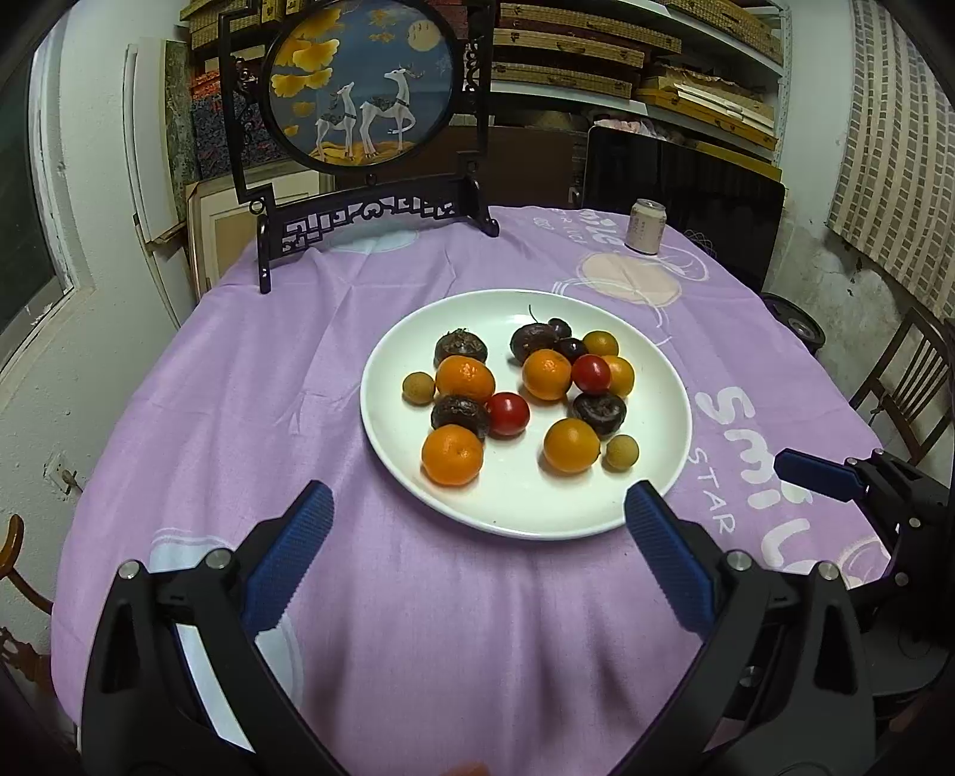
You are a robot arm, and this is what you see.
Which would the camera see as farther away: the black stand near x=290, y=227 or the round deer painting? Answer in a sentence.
Seen from the camera, of the black stand near x=290, y=227 and the round deer painting the further one is the black stand.

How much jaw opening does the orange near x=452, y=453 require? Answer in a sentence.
The orange near x=452, y=453 has a width of 3.7 cm.

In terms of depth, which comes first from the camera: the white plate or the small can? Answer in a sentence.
Out of the white plate and the small can, closest to the camera is the white plate.

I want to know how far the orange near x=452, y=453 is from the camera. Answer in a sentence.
The distance from the camera to the orange near x=452, y=453 is 21.8 cm.

